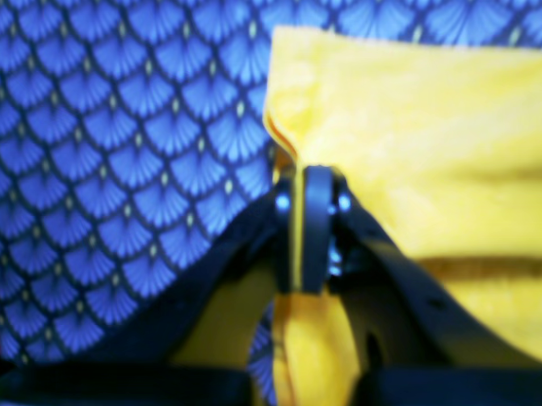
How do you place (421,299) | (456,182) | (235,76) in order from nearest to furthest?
1. (421,299)
2. (456,182)
3. (235,76)

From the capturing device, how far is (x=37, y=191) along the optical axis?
198 millimetres

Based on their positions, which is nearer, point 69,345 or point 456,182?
point 456,182

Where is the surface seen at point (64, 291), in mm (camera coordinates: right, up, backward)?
(-119, -52, -192)

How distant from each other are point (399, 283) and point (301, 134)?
0.085 m

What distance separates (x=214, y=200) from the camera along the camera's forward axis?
0.163 meters

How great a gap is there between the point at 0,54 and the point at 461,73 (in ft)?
0.860

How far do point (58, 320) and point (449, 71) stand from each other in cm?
24.6

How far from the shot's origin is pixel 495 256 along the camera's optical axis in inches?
4.39

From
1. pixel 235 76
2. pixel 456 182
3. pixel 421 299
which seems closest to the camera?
pixel 421 299

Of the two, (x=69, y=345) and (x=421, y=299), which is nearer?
(x=421, y=299)

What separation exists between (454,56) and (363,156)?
0.193 ft

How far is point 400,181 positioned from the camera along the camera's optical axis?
121 mm

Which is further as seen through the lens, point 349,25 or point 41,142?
point 41,142

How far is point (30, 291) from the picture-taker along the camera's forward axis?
20.0 centimetres

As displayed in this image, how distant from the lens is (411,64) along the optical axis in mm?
126

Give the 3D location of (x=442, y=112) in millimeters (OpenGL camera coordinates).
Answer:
(70, 37, -119)

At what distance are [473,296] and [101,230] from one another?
0.192 metres

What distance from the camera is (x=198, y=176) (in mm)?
166

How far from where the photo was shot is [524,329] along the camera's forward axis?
0.116 m

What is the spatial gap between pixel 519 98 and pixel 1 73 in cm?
28.1

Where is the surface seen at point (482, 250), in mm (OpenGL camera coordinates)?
(82, -18, -111)

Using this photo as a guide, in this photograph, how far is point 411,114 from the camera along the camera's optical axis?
0.123 m
